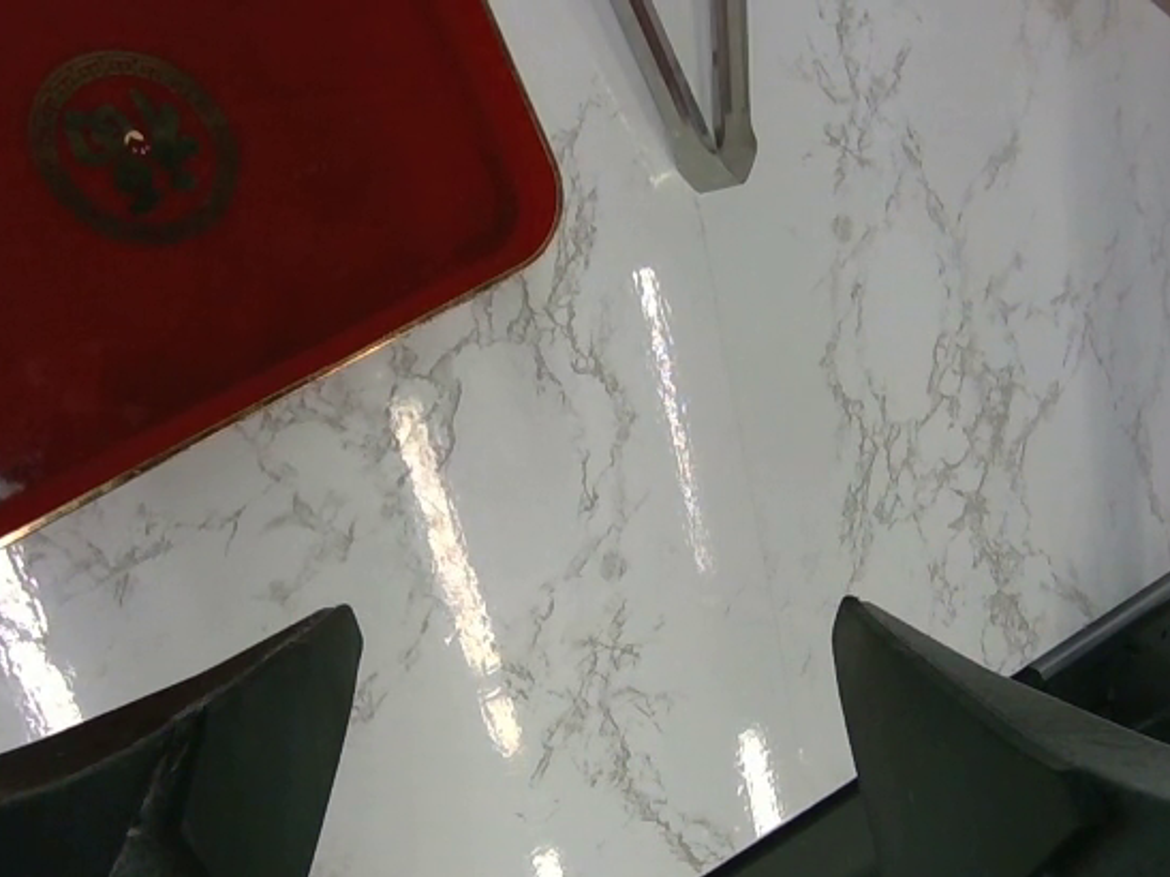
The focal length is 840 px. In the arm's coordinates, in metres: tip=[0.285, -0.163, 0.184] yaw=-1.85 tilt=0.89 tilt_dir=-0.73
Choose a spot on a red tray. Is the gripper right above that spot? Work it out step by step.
Red tray: pixel (182, 257)
Where the gripper would land: (364, 525)
Offset right in the picture ≈ -0.055 m
Offset up in the picture ≈ 0.088 m
Picture right, in the arm's axes = (cos(yaw), sin(yaw)) = (cos(-1.85), sin(-1.85)) = (-0.276, -0.961)
Picture up, in the arm's axes = (-sin(yaw), cos(yaw)) = (0.961, -0.276)
Move = offset right × picture right + offset up × picture up = -0.055 × (-0.276, -0.961) + 0.088 × (0.961, -0.276) = (0.100, 0.029) m
Goal = tip + move = (0.285, -0.163) + (0.100, 0.029) = (0.385, -0.134) m
Length of the move = √(0.100² + 0.029²) = 0.104 m
Lined up (within 0.02 m)? 0.104 ≥ 0.02, so no
